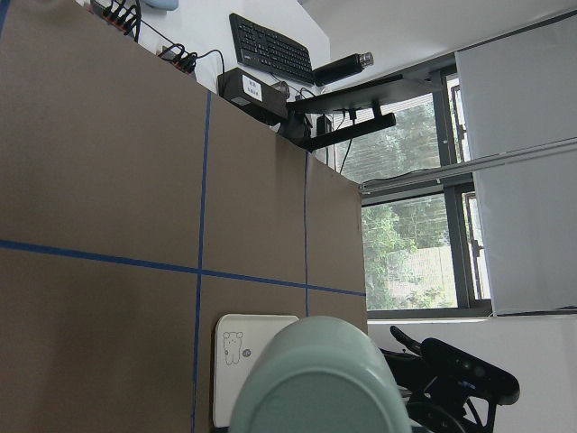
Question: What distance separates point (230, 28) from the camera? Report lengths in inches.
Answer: around 47.0 in

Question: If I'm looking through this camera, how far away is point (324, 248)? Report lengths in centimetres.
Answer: around 125.5 cm

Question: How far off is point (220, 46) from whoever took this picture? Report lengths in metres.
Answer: around 1.143 m

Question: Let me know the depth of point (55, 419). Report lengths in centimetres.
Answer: around 55.6 cm

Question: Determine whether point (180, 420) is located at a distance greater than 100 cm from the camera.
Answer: no

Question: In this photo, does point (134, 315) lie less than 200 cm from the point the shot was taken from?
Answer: yes

